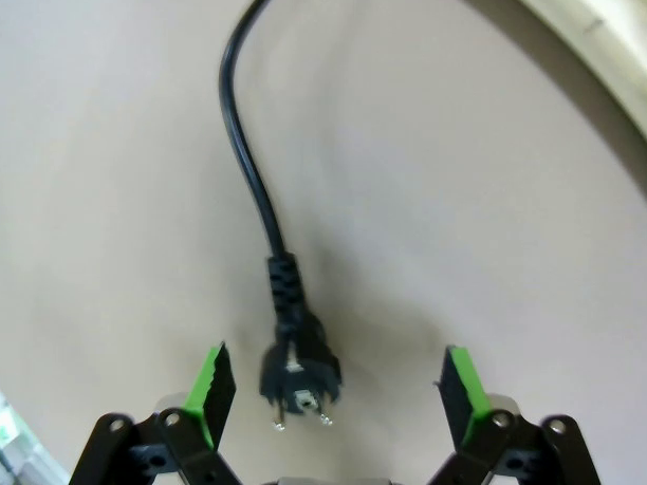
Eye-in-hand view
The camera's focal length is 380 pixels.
Is the surface at (311, 357) at a shallower depth than the surface at (319, 153)? (Y/N)
=> Y
So how far away from us is the surface at (293, 249) in this picture? Use cm. Round it.
=> 18 centimetres
Distance from the surface at (293, 249) to the surface at (209, 261)? Use cm. Round it.
=> 4 centimetres
Distance of the surface at (428, 49) from the lens? Use cm. Round it.
=> 18 centimetres
So how far away from us is the surface at (62, 309) in this picture? Use cm. Round it.
=> 19 centimetres
What's the camera depth reading for the surface at (589, 436)? Use cm. Round it.
=> 18 centimetres
